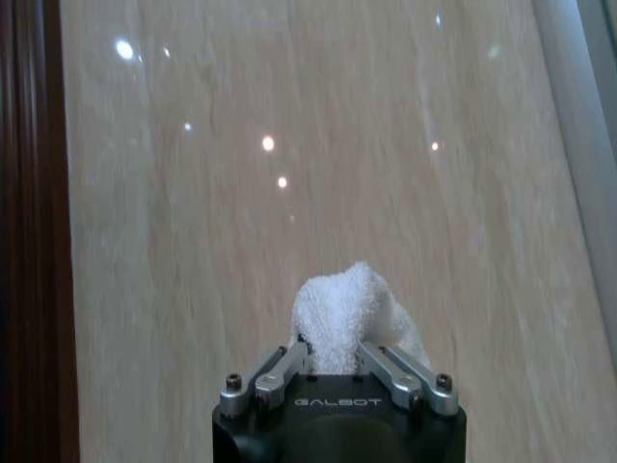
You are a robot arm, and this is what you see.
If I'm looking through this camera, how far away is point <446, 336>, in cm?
approximately 28.8 centimeters
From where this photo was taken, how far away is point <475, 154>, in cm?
approximately 30.7 centimeters
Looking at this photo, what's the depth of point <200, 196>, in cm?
approximately 30.4 centimeters
